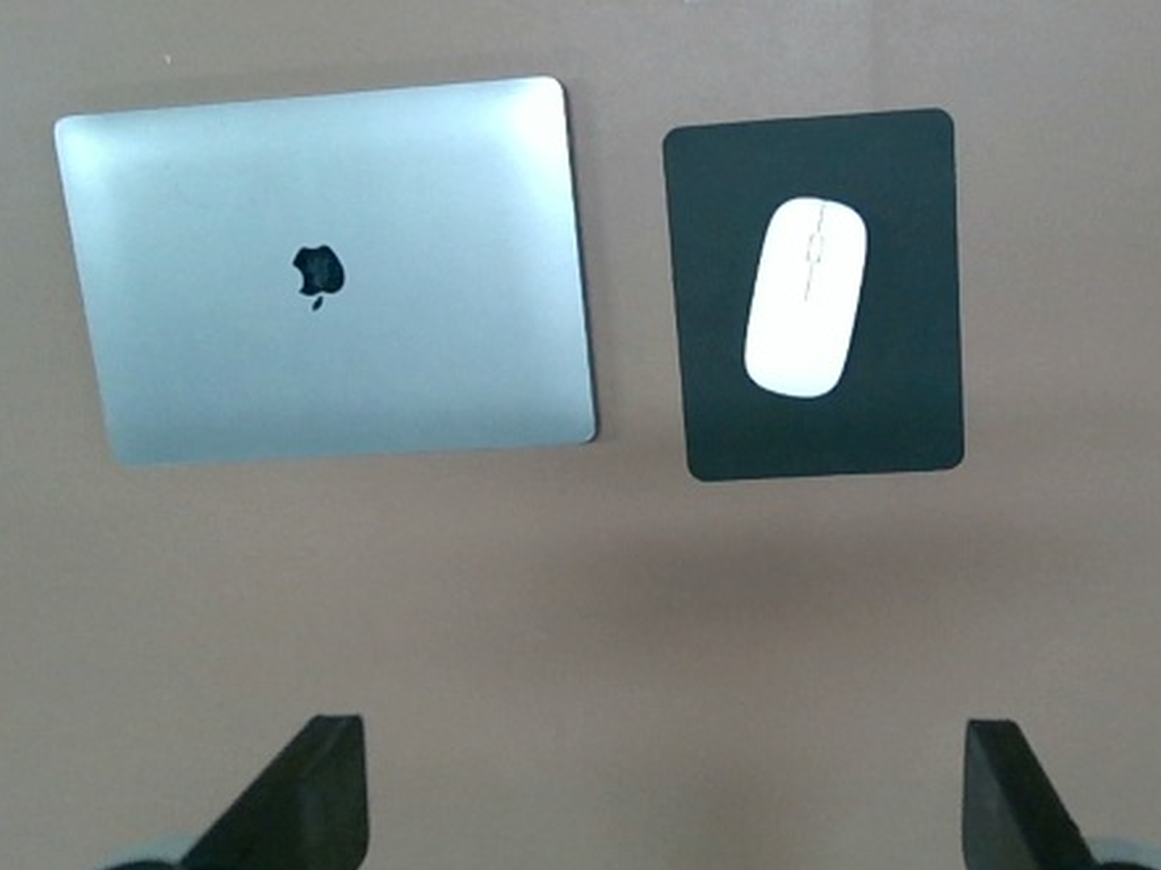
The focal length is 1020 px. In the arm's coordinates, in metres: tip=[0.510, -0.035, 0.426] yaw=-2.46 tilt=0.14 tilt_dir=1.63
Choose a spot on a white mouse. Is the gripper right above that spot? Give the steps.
White mouse: at (808, 284)
Going straight down, the gripper lands at: (775, 315)
Offset right in the picture ≈ 0.019 m
Offset up in the picture ≈ 0.018 m
Picture right, in the arm's axes = (cos(yaw), sin(yaw)) = (cos(-2.46), sin(-2.46)) = (-0.777, -0.630)
Picture up, in the arm's axes = (-sin(yaw), cos(yaw)) = (0.630, -0.777)
Move = offset right · picture right + offset up · picture up = 0.019 · (-0.777, -0.630) + 0.018 · (0.630, -0.777) = (-0.003, -0.026) m
Goal = tip + move = (0.510, -0.035) + (-0.003, -0.026) = (0.507, -0.061) m
Length of the move = √((-0.003)² + (-0.026)²) = 0.026 m
Lined up (within 0.02 m)? 0.026 ≥ 0.02, so no
